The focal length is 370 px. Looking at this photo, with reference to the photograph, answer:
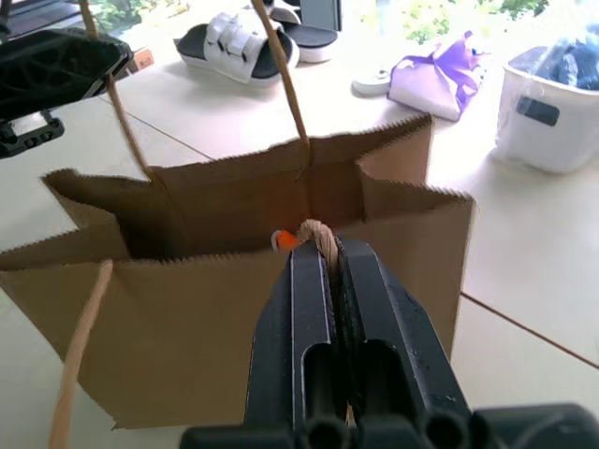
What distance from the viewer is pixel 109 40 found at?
6.44 inches

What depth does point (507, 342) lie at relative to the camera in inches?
9.17

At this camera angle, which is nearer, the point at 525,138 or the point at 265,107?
the point at 525,138

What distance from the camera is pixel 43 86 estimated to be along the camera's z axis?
6.15 inches

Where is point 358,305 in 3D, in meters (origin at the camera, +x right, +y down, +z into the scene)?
(0.012, 0.015, 0.067)

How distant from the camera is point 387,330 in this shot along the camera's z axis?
6.2 cm

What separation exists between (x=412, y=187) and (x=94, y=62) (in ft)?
0.459

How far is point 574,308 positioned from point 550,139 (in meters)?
0.160

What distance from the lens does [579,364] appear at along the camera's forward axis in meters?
0.219

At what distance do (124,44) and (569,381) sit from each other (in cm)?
29.6

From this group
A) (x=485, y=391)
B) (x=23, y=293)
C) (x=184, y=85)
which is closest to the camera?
(x=23, y=293)

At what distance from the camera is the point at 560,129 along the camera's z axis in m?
0.316

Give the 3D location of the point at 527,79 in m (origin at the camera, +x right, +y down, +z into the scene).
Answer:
(0.204, -0.128, 0.321)

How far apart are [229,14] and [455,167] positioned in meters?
0.386

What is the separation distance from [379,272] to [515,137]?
345 millimetres

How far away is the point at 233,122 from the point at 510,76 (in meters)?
0.317

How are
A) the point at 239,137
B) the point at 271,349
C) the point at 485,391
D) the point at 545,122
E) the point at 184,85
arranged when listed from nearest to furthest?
the point at 271,349
the point at 485,391
the point at 545,122
the point at 239,137
the point at 184,85

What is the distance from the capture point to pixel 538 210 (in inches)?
12.64

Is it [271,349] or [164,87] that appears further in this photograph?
[164,87]

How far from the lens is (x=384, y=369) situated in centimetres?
6.1

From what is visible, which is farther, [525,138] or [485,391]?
[525,138]

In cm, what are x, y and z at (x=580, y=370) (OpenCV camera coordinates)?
(17.0, 8.7, 21.7)

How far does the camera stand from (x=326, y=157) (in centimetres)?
20.5
